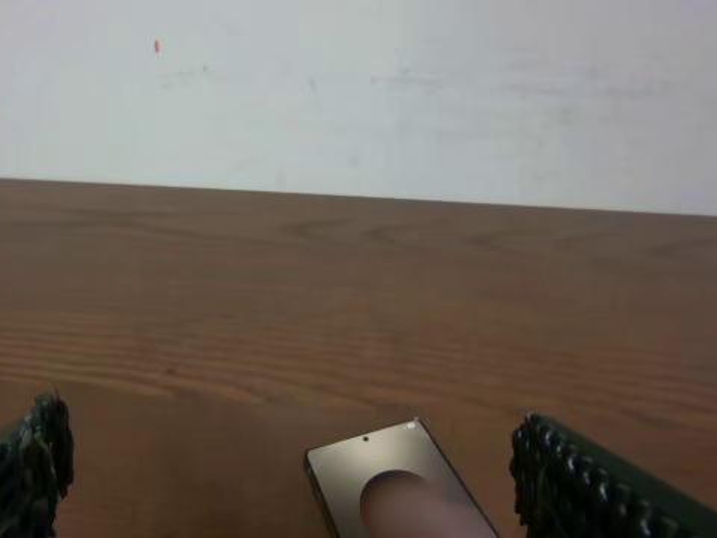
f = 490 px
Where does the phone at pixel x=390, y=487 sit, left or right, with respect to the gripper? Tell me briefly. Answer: For the phone at pixel x=390, y=487, it's right.
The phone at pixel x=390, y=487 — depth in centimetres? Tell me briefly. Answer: About 25.8 cm from the camera.
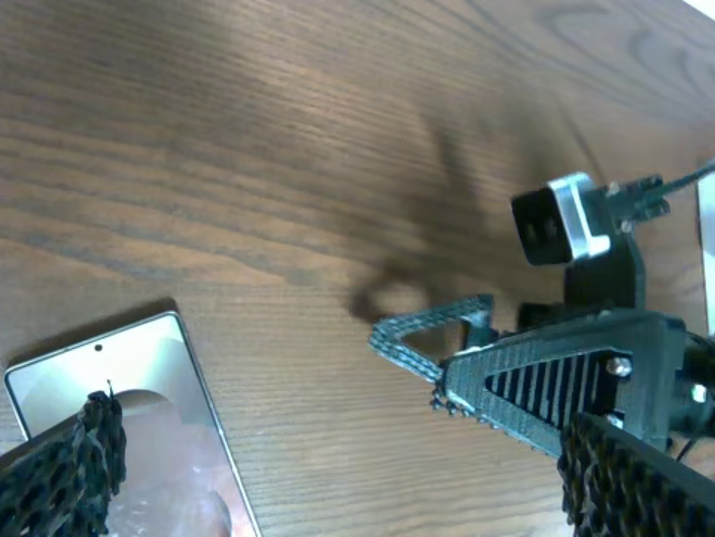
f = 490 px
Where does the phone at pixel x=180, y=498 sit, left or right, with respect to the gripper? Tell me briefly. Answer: For the phone at pixel x=180, y=498, it's left.
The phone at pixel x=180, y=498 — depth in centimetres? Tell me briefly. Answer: About 23.8 cm from the camera.
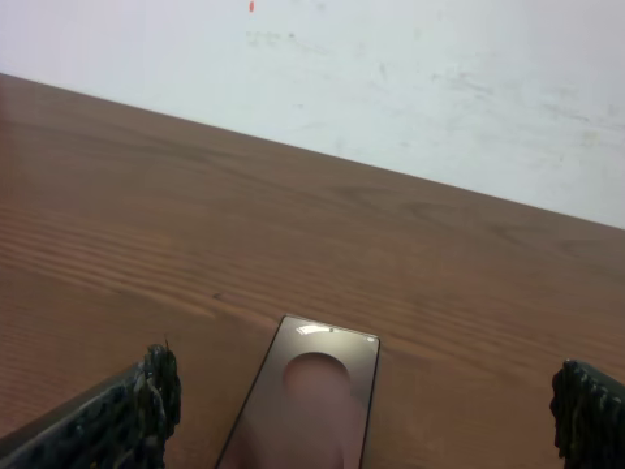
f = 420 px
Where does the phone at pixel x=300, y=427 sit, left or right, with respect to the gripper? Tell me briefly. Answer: For the phone at pixel x=300, y=427, it's left.
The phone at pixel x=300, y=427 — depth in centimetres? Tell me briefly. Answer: About 25.0 cm from the camera.
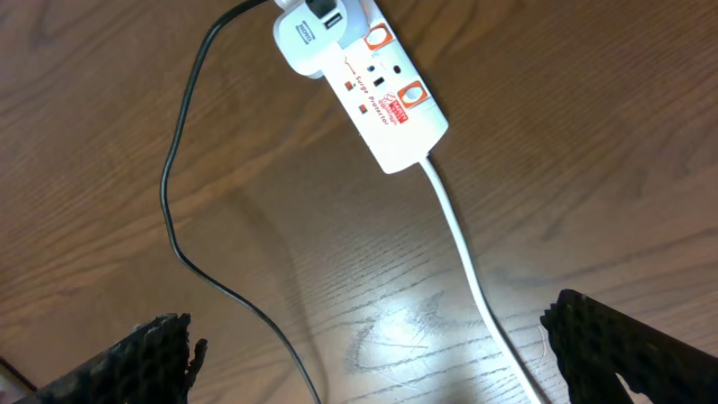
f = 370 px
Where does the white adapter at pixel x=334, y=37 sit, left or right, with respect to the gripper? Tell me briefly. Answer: For the white adapter at pixel x=334, y=37, it's left.
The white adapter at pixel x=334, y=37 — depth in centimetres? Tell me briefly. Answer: About 26.1 cm from the camera.
